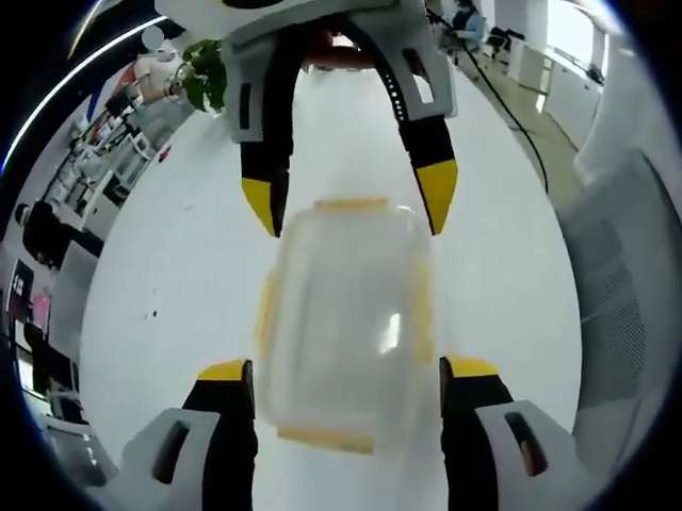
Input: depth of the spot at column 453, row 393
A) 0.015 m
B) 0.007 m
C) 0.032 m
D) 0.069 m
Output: D
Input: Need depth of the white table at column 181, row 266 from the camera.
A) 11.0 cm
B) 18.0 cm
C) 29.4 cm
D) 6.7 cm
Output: C
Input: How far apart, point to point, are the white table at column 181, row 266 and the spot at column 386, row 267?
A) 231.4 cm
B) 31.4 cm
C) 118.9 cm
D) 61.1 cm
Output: B
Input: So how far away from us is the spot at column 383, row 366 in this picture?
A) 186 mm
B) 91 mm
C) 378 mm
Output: A
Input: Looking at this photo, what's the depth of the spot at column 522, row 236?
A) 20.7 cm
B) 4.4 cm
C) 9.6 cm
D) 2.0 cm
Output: A
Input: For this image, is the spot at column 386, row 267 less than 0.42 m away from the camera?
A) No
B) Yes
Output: B
